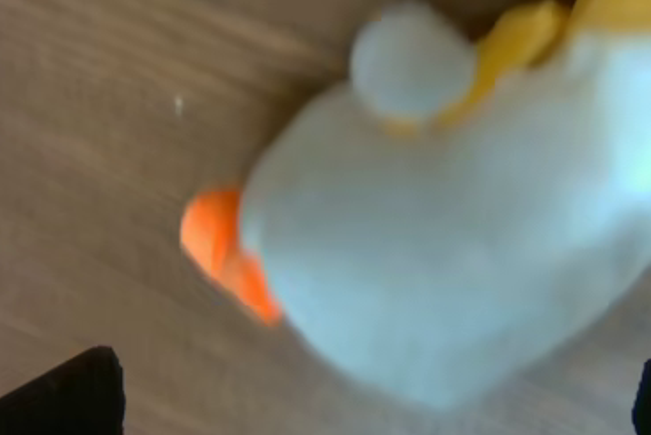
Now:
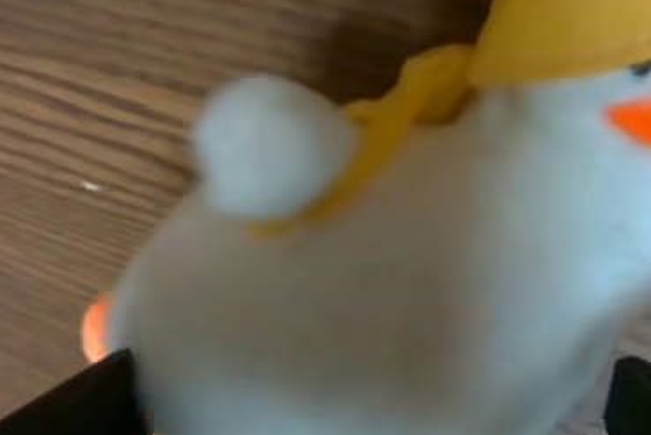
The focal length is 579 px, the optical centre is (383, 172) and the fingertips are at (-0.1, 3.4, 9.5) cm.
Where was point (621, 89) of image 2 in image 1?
out of view
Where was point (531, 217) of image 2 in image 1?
[605, 148]
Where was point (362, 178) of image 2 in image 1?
[474, 101]
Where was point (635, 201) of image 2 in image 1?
out of view
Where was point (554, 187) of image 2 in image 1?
[625, 126]
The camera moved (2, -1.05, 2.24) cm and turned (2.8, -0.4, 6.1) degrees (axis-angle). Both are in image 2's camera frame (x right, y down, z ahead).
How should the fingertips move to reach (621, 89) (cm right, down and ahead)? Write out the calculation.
Same point in image 1: out of view, so can't triangulate
Depth ~ 7.9 cm
Right of the camera = (x - centre x) * depth / focal length = (621 - 383) * 7.9 / 579 = 3.2 cm
Down from the camera = (y - centre y) * depth / focal length = (89 - 172) * 7.9 / 579 = -1.1 cm
Offset = (right, down, depth) - fingertips = (3.2, -1.1, 7.9) - (-0.1, 3.4, 9.5) = (3.3, -4.5, -1.6) cm
Between the fingers? no
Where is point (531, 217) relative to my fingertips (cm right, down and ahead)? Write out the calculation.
Same point in image 1: (605, 148)
Lens distortion: small
With the camera's turn undone = (605, 148) rotated by (-2.8, 0.4, -6.1) degrees = (607, 153)
Shift in x = 607 - 531 = 76 px
Pixels from centre = 607 - 383 = 224 px
Depth = (focal length * move right - pixels from centre * move ahead) / shift = (579 * 2 - 224 * 2.24) / 76 = (1158 - 501.76) / 76 = 656.24 / 76 = 8.6 cm
Right of the camera = (x - centre x) * depth / focal length = (531 - 383) * 8.6 / 579 = 2.2 cm
Down from the camera = (y - centre y) * depth / focal length = (217 - 172) * 8.6 / 579 = 0.7 cm
Offset = (right, down, depth) - fingertips = (2.2, 0.7, 8.6) - (-0.1, 3.4, 9.5) = (2.3, -2.7, -0.9) cm
Between the fingers? no
